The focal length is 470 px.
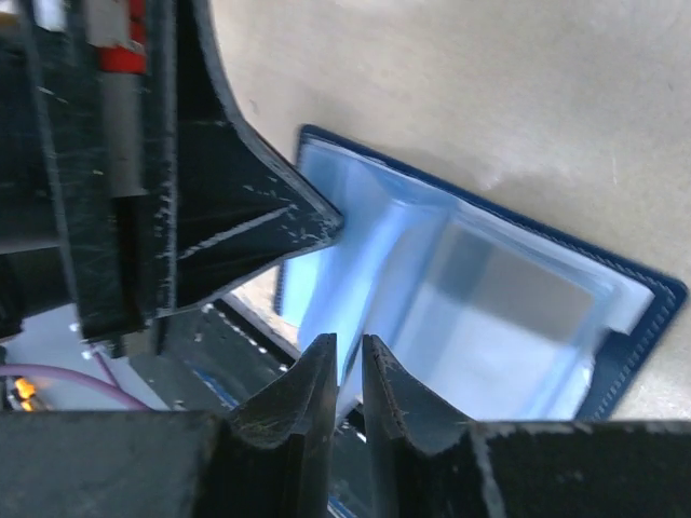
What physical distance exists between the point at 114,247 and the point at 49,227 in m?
0.015

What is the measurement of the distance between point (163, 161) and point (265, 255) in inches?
2.86

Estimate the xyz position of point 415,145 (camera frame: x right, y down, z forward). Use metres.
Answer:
(0.027, -0.044, 0.180)

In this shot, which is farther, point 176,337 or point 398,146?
point 176,337

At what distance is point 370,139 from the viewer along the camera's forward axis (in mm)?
192

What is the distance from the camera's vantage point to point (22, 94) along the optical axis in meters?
0.097

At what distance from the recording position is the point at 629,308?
0.146 meters

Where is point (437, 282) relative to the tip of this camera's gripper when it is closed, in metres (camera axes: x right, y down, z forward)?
(0.036, -0.019, 0.038)

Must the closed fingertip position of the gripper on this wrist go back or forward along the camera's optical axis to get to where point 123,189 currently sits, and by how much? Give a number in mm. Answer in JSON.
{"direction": "back", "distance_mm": 40}

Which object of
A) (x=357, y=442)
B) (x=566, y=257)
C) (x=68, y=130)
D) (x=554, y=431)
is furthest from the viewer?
(x=357, y=442)

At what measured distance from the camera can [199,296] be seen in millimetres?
155

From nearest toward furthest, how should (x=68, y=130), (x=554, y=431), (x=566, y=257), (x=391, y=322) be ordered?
(x=554, y=431), (x=68, y=130), (x=566, y=257), (x=391, y=322)

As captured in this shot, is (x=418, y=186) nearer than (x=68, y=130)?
No

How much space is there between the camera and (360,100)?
18.9 cm

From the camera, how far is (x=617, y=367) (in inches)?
6.03

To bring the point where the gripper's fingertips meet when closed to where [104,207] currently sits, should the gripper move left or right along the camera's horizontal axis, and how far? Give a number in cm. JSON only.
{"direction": "left", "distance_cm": 5.4}

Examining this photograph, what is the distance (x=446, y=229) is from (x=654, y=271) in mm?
69

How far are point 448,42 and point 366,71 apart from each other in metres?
0.036

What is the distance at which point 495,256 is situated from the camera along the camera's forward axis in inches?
6.65

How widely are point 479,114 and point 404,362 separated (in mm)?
108

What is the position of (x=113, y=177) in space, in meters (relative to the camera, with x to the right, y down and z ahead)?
(-0.051, -0.018, 0.104)

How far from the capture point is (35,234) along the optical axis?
109mm

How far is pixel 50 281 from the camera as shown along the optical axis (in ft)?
1.095

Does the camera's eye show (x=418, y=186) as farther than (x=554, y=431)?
Yes

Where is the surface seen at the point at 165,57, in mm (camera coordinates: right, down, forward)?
(-36, -40, 94)

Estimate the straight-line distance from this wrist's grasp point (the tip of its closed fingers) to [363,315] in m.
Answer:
0.064

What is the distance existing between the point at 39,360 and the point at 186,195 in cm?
52.7
